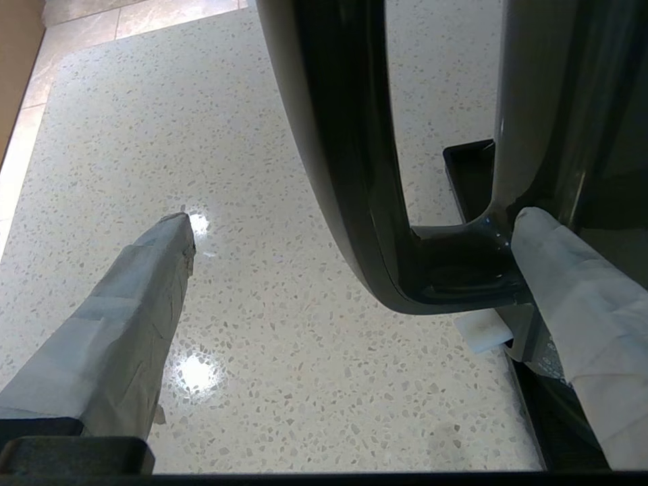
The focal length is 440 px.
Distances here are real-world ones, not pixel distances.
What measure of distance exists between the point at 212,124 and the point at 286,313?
7.03 inches

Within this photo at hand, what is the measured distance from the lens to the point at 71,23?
7.313 ft

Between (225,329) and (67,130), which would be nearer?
(225,329)

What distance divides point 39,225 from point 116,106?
0.127m

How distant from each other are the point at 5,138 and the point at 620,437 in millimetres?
2230

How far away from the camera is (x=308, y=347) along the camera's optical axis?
251 mm

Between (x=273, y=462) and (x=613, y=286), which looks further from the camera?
(x=273, y=462)

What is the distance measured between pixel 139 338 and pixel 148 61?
0.394 meters

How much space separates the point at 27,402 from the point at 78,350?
0.013 m

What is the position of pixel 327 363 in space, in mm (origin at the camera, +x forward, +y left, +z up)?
(245, -1, -67)

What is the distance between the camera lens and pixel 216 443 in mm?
234

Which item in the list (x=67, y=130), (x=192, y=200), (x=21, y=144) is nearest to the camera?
(x=192, y=200)

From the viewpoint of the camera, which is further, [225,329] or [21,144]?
[21,144]

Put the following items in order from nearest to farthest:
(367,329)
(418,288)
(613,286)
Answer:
(613,286)
(418,288)
(367,329)

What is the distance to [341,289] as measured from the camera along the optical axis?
10.43 inches

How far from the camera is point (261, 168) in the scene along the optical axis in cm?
32.3

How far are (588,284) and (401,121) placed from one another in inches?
9.36

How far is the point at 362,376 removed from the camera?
0.781 ft

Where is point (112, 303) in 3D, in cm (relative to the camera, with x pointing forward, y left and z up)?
(9.8, 4.8, -1.4)

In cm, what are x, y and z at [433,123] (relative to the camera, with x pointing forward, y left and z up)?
(31.3, -7.6, 8.5)

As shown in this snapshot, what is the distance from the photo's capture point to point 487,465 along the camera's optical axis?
0.684 feet

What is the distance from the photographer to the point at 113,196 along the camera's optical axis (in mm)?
338

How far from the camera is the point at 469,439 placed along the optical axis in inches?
8.45
